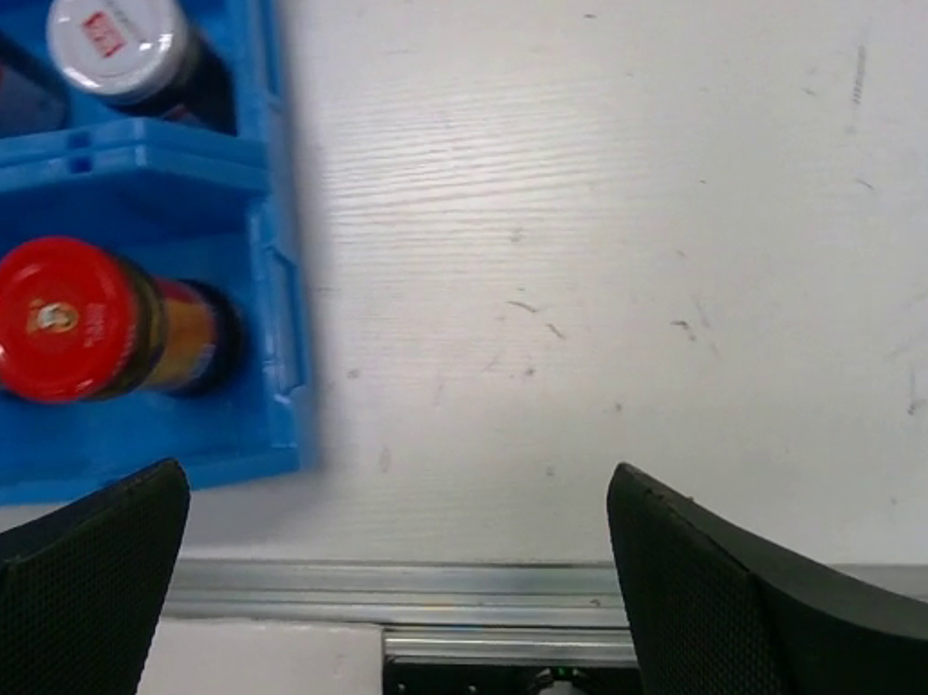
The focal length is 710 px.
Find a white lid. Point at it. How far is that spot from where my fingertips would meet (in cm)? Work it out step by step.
Where the fingertips would meet: pixel (394, 479), depth ≈ 14.9 cm
White lid: pixel (118, 24), depth ≈ 31.3 cm
Ahead = object depth − fingertip depth = 31.3 − 14.9 = 16.4 cm
Right of the fingertips ≈ -13.1 cm
Down from the fingertips ≈ -18.5 cm
Straight-line distance = √(ahead² + right² + down²) = √(16.4² + (-13.1)² + (-18.5)²) = 28.0 cm
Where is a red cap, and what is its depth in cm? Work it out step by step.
Pixel: (60, 318)
Edges: (59, 237), (59, 401)
Apparent span = 401 − 237 = 164 px
Physical span ≈ 6.5 cm
Depth = focal length × physical span / apparent span = 710 × 6.5 / 164 = 28.1 cm
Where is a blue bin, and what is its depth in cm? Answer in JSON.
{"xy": [194, 201], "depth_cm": 35.0}
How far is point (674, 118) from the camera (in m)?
0.376
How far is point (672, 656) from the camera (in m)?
0.110
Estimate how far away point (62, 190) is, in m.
0.316
